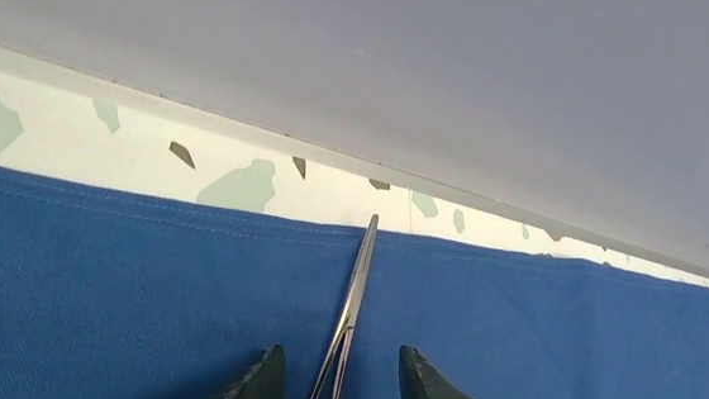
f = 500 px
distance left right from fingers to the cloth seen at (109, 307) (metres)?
For the cloth seen at (109, 307): 0.059m to the left.
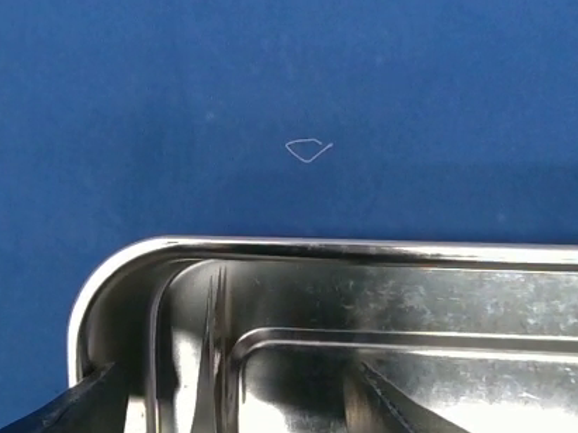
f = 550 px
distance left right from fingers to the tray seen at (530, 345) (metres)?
For the tray seen at (530, 345): 0.089m to the right.
